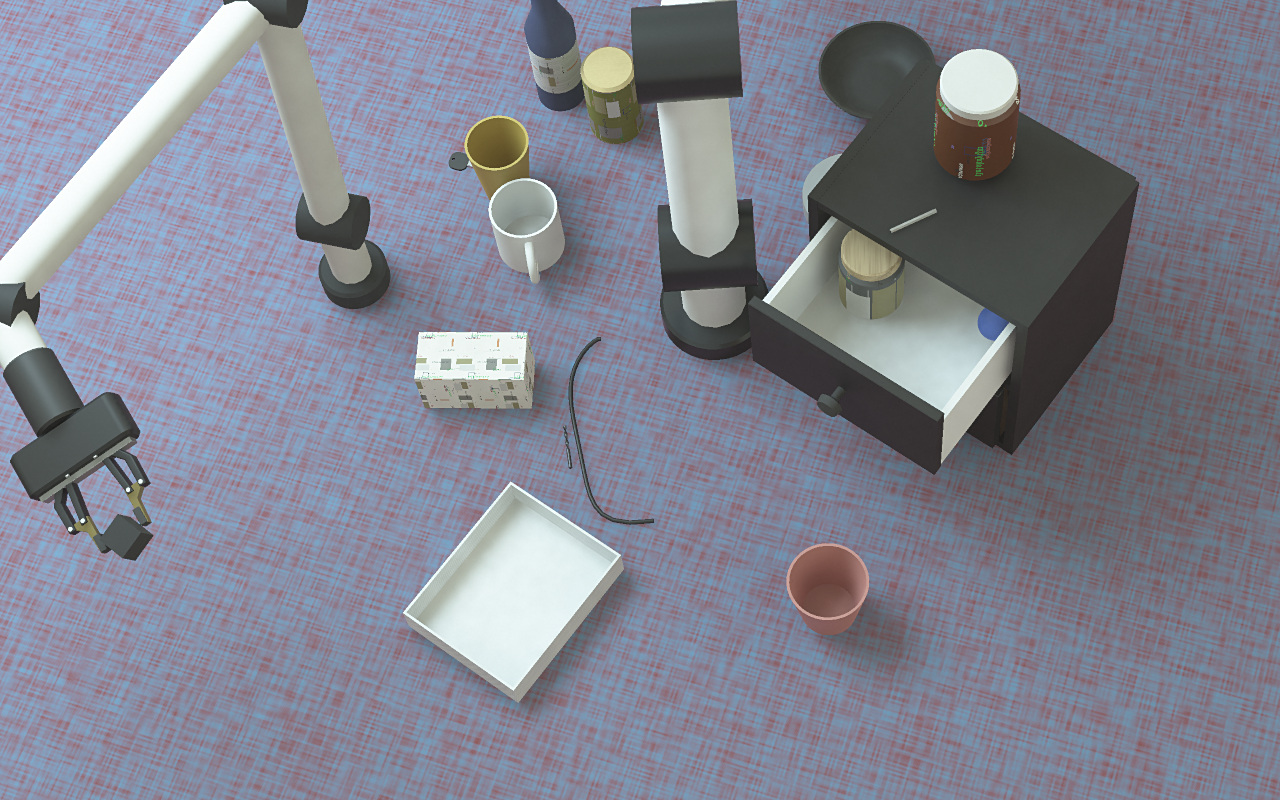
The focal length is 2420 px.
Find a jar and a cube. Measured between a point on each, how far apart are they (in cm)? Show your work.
Jar: pixel (869, 277), depth ≈ 256.6 cm
Cube: pixel (126, 537), depth ≈ 235.5 cm
Difference in the image plane ≈ 78.7 cm
Depth difference = 256.6 − 235.5 = 21.1 cm
Distance = √(difference in the image plane² + depth difference²) = √(78.7² + 21.1²) = 81.5 cm
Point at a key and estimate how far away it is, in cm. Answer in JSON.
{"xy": [459, 161], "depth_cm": 297.4}
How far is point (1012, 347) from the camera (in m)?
2.55
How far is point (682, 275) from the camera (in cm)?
267.9
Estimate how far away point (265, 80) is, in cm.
305.6
